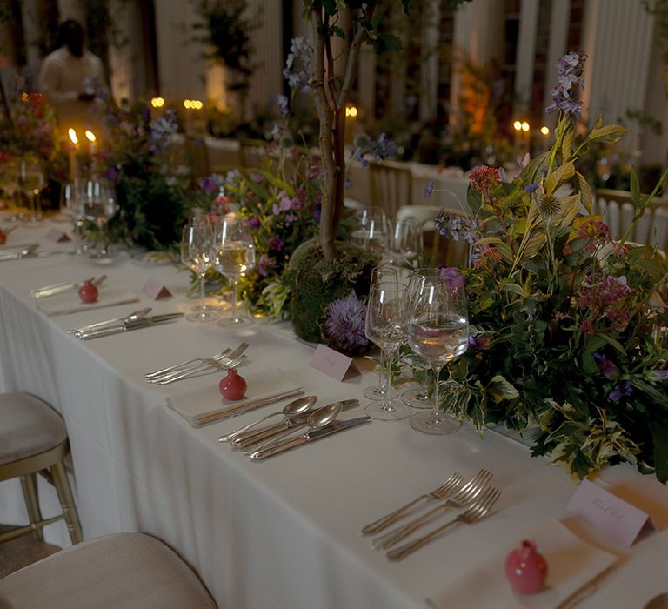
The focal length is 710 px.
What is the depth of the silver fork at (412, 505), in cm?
98.2
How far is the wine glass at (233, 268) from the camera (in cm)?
164.8
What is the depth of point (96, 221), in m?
2.299
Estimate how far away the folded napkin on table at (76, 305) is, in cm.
187.7
